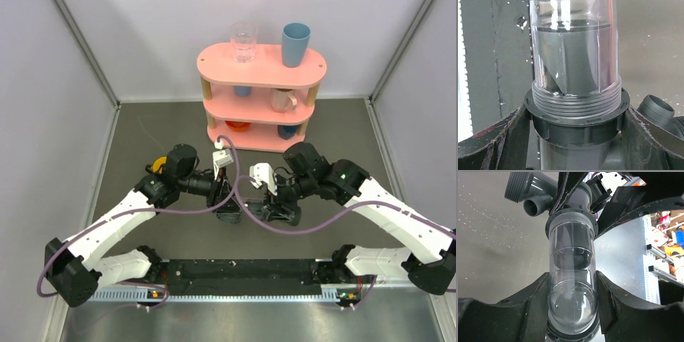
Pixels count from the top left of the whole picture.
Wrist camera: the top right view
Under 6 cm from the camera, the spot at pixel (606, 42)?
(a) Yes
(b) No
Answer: b
